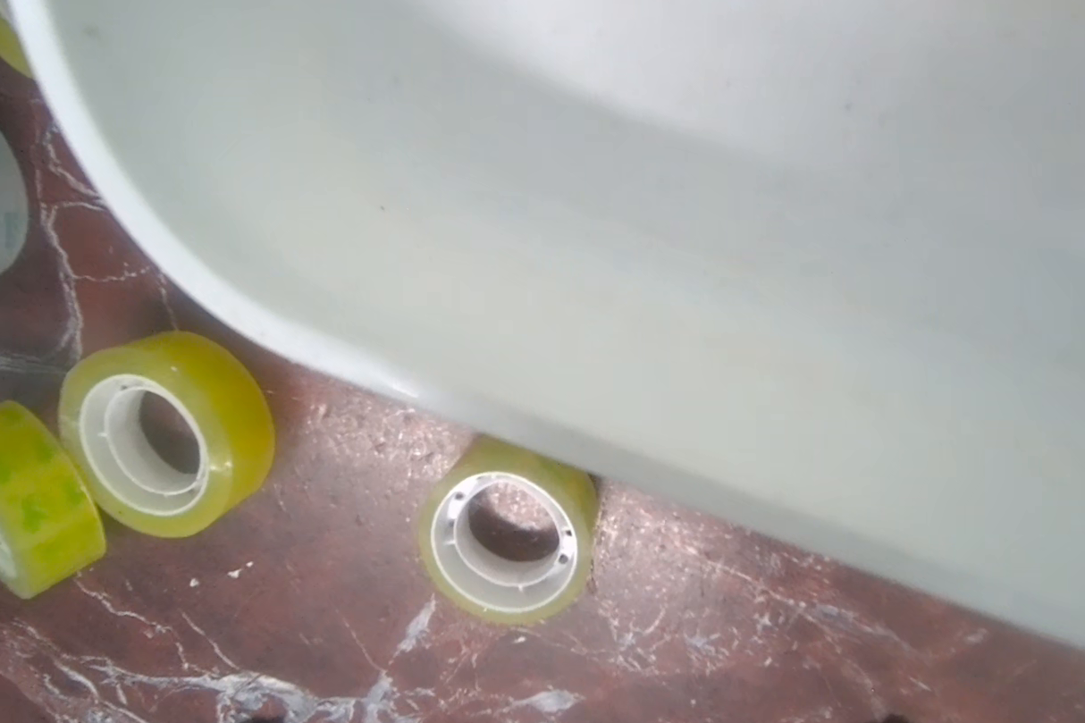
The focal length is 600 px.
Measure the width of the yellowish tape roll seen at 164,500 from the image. 1.9in
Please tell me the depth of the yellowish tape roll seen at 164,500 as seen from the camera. 6.3in
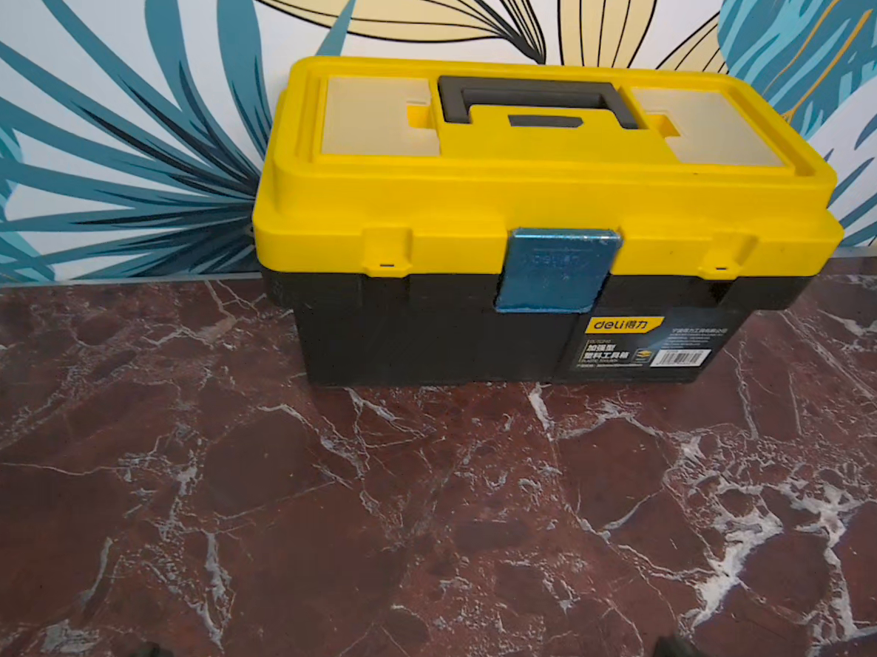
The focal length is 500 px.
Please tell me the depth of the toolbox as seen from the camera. 11.2in
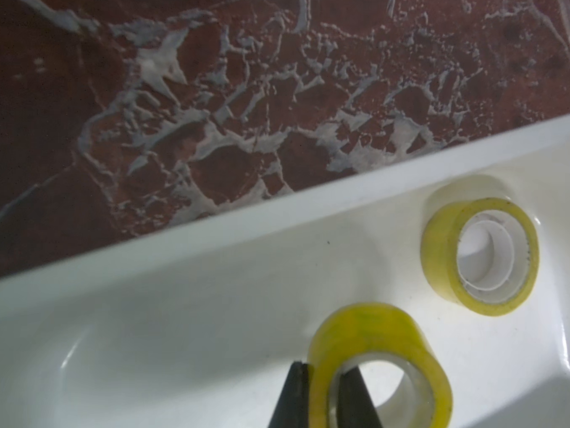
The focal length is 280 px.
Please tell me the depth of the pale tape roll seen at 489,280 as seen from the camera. 4.8in
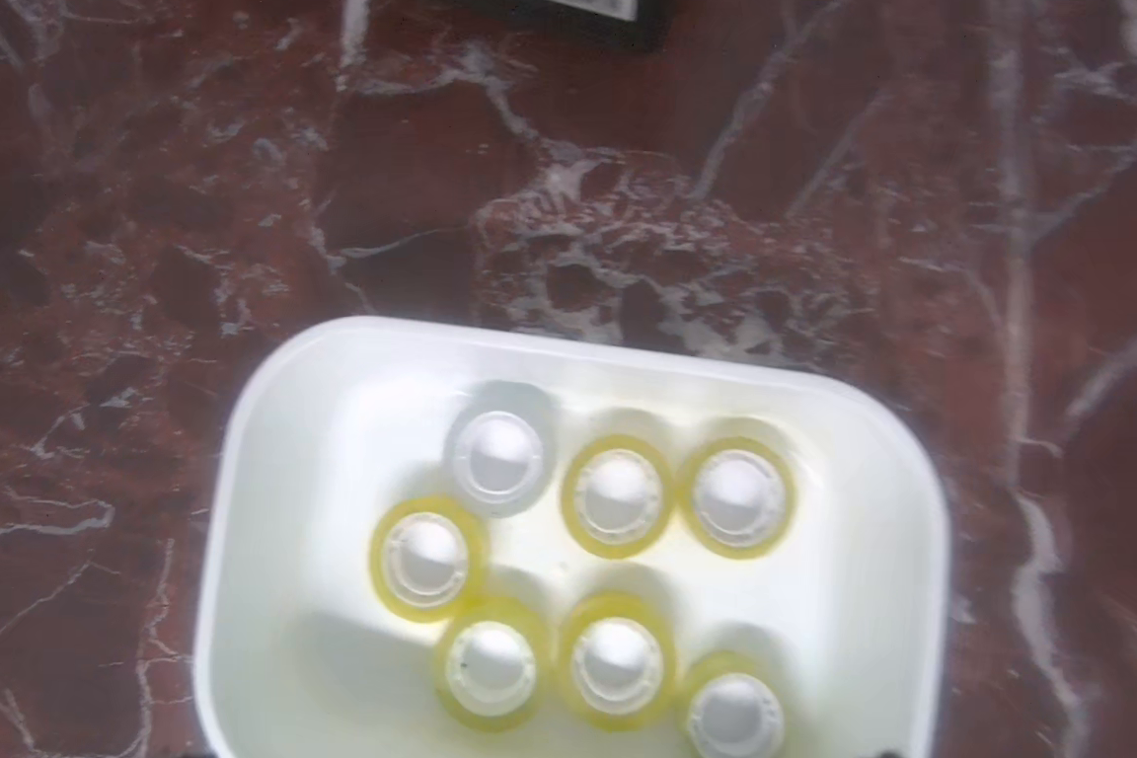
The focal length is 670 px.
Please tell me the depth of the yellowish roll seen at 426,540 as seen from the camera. 11.5in
